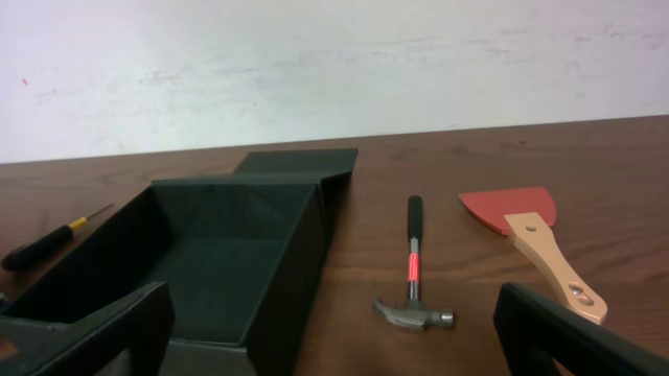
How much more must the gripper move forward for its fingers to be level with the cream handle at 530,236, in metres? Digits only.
0.201
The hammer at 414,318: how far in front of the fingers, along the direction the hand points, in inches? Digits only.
5.1
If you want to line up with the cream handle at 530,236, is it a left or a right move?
right
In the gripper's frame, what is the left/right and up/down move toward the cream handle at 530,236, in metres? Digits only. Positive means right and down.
[0.188, 0.105]
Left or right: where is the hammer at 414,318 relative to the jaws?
right
